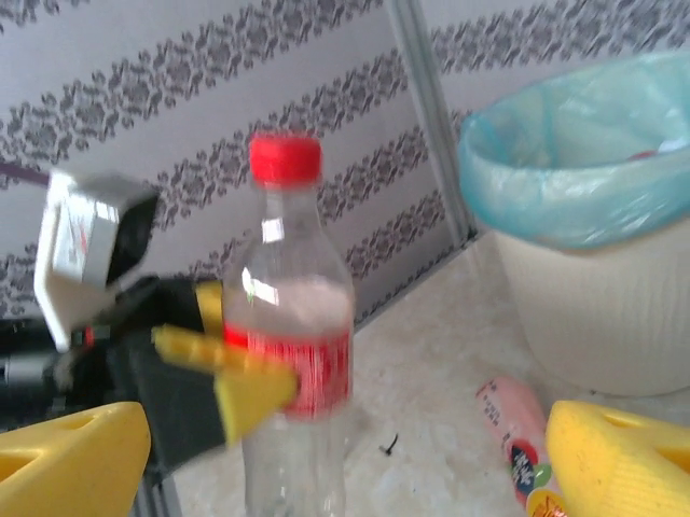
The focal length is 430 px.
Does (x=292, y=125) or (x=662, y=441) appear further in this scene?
(x=292, y=125)

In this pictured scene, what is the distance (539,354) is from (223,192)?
485mm

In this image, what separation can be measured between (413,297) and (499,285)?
0.15 meters

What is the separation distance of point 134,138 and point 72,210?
1.379 feet

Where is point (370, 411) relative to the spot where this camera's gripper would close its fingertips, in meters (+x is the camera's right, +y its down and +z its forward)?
(0.034, 0.172, 0.495)

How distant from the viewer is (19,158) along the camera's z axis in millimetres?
483

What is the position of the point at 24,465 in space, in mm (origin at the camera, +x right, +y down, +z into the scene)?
(-54, 34, 70)

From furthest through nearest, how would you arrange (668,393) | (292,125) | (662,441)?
(292,125)
(668,393)
(662,441)

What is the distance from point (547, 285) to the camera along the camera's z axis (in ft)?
1.40

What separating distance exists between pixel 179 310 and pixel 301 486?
0.11 m

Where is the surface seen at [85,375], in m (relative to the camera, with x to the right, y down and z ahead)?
(-0.111, 0.048, 0.180)

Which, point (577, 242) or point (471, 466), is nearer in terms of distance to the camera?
point (577, 242)

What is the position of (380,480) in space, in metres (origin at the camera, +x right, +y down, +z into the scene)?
(0.041, 0.259, 0.501)

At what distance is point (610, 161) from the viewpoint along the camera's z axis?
0.52m

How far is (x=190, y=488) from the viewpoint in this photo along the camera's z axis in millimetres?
596

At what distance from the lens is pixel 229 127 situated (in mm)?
595

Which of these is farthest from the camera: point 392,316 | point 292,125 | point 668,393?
point 392,316

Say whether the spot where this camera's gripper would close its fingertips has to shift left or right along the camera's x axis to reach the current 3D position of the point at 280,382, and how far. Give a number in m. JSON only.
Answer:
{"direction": "left", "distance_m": 0.029}

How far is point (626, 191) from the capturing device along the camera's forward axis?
31.1 centimetres

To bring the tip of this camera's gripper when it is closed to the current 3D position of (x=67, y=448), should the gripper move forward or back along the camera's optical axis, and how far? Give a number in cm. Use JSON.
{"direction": "back", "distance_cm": 2.4}

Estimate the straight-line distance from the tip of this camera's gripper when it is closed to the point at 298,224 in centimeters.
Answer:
10.4

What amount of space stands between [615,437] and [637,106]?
21.11 inches

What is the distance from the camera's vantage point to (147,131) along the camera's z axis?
0.54 meters

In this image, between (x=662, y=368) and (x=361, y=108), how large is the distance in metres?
0.54

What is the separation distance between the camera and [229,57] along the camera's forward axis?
56.9cm

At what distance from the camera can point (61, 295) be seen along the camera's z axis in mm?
189

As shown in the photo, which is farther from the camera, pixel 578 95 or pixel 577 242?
pixel 578 95
